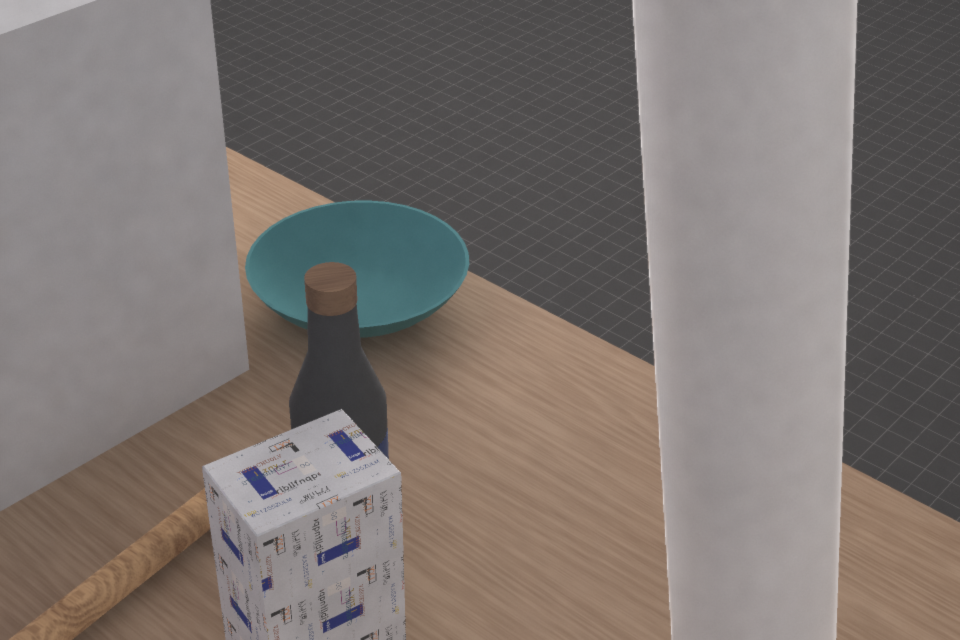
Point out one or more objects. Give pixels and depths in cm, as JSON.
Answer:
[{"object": "bowl", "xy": [380, 252], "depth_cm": 126.9}]

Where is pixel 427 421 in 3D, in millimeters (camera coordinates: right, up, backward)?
(-39, -76, -1109)

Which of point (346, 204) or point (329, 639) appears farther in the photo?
point (346, 204)

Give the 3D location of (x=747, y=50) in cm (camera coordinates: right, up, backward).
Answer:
(7.1, 7.2, -39.5)

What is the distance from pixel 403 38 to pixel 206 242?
2.11m

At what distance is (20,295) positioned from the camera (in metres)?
0.96

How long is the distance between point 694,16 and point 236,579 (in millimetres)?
525

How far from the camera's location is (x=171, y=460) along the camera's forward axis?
1071mm

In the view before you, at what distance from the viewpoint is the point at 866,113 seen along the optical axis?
9.399 feet

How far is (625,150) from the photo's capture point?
8.996 feet

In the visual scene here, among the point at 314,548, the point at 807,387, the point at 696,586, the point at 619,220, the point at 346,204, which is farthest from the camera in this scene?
the point at 619,220

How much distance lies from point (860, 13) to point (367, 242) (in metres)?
2.24

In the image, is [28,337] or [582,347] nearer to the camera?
[28,337]

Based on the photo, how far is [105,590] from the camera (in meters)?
0.94

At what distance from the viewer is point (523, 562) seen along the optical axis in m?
0.99

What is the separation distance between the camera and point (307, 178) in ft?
8.70

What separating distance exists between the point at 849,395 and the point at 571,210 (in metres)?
0.63

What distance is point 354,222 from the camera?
4.183 ft
